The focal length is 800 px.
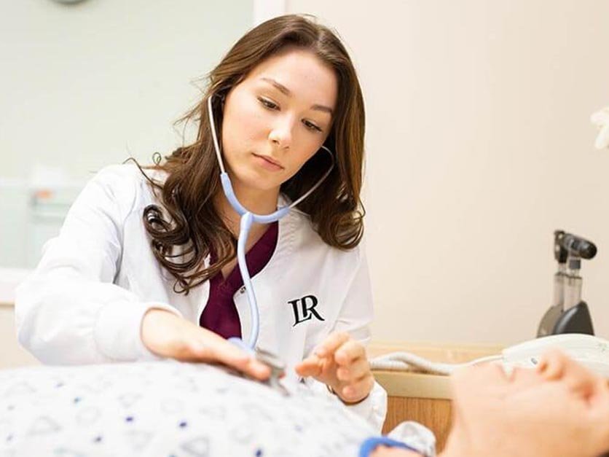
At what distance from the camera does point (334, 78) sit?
144 cm

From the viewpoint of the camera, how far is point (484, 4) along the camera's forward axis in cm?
200

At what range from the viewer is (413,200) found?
6.70 ft

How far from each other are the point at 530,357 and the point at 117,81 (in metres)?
1.47

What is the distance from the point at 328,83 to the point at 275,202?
0.89ft

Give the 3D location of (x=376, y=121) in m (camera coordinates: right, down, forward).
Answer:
(0.18, -0.27, 2.04)

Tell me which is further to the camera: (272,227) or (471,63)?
(471,63)

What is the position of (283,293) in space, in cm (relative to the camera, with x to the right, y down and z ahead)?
(-4, 12, 151)

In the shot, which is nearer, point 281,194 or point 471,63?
point 281,194

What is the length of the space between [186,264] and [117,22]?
3.92ft

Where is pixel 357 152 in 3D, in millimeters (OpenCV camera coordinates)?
(102, -146, 1540)

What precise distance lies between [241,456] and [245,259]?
2.51 feet

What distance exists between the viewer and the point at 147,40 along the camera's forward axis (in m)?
2.32

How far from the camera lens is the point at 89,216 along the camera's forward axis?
1.30m

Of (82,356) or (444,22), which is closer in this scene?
(82,356)

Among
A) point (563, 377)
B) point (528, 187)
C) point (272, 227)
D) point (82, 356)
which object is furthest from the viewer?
point (528, 187)

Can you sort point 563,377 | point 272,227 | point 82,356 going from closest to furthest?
point 563,377 → point 82,356 → point 272,227

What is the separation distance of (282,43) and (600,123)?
2.26 ft

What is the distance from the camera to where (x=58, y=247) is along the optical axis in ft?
3.91

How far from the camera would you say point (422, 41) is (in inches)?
79.4

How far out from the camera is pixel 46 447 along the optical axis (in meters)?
0.75

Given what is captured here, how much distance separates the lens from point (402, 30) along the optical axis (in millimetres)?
2025

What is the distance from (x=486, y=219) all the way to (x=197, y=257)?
0.90 meters
